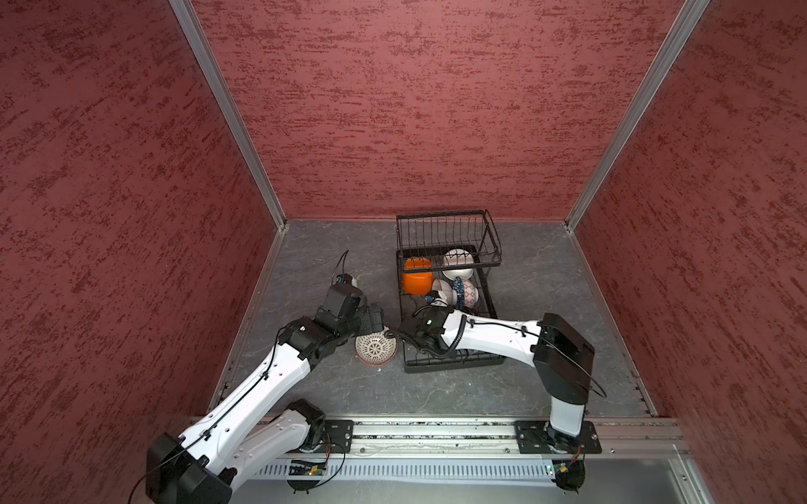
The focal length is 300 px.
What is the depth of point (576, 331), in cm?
50.5
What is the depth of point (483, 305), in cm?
98.1
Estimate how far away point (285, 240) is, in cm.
119.7
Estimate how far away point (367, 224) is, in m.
1.234
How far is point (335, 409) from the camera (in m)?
0.797
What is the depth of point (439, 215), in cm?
90.0
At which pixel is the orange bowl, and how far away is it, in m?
(418, 283), 0.972 m
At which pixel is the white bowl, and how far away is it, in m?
(465, 274), 1.011 m
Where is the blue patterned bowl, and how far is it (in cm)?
(467, 293), 89.3 cm
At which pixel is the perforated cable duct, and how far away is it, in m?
(270, 468), 0.712 m
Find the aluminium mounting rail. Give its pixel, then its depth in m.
(375, 436), 0.764 m
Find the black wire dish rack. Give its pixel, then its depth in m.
(440, 257), 1.090 m
